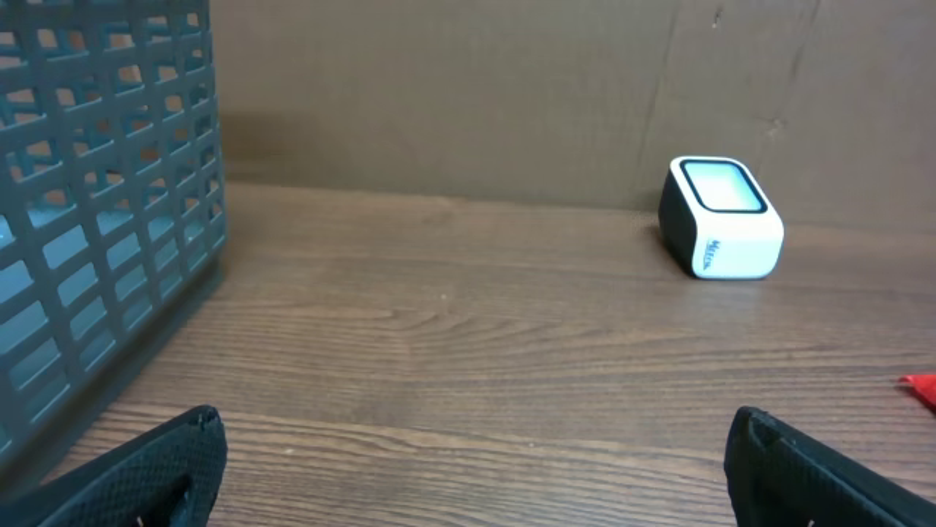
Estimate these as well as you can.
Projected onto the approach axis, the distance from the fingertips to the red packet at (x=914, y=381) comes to 0.199 metres.
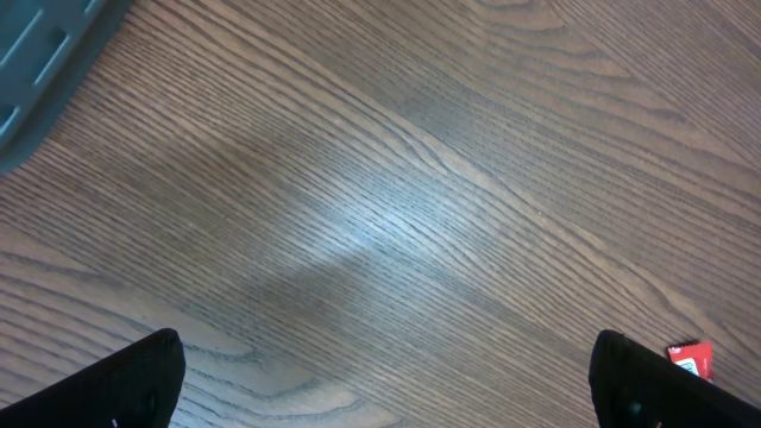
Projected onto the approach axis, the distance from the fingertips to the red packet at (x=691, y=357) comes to 0.137 metres.
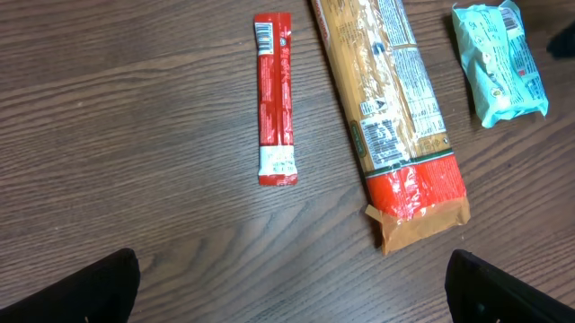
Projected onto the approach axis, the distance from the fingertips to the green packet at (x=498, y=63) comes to 0.214 metres.
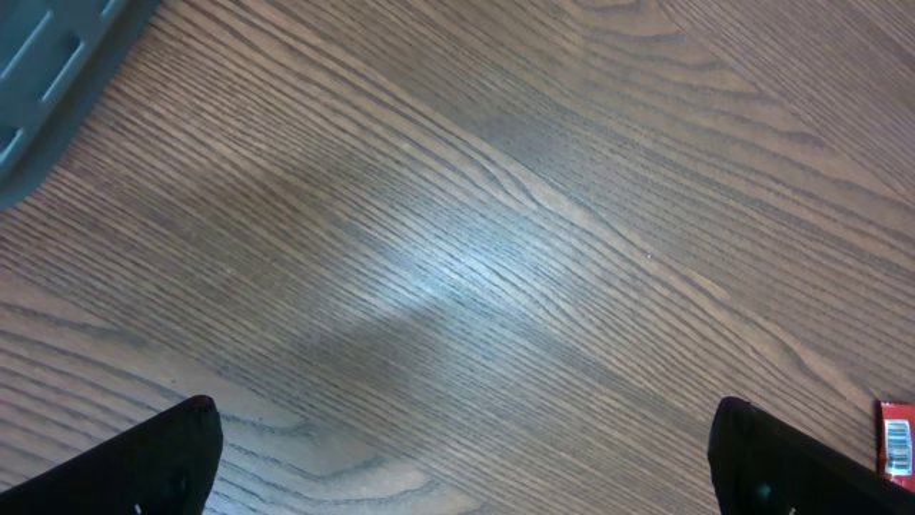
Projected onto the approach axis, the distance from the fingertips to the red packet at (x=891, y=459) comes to 0.136 metres.
